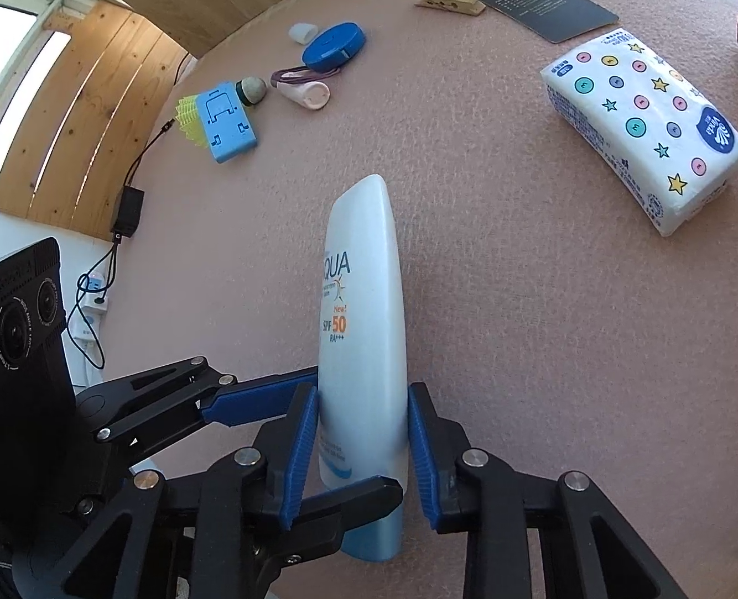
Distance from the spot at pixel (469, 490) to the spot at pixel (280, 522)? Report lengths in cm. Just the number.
4.4

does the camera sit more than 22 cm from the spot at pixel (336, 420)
no

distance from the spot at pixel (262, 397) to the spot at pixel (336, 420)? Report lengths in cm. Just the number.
4.4

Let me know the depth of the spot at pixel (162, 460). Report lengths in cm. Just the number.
25.9

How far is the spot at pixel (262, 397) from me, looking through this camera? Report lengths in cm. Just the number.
13.4

